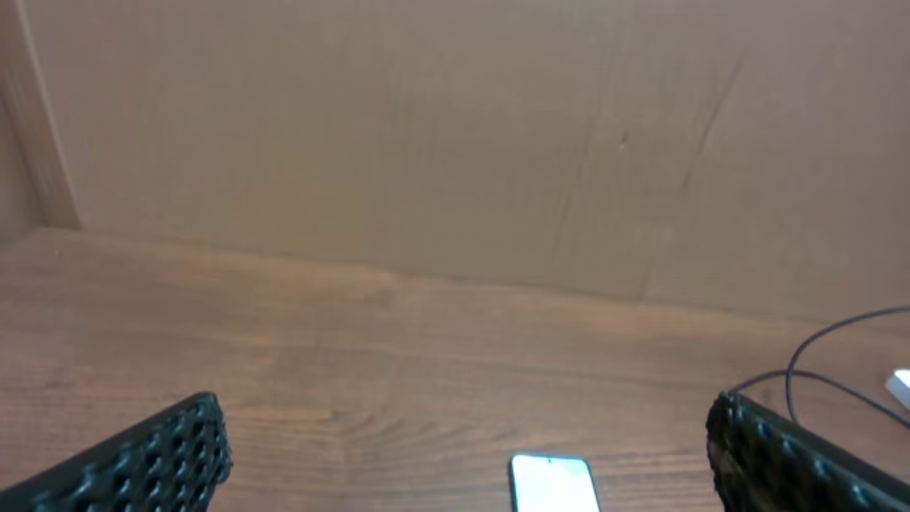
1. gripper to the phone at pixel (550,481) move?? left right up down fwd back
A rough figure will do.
right 85 millimetres / down 293 millimetres / forward 213 millimetres
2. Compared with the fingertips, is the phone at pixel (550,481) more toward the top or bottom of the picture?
bottom
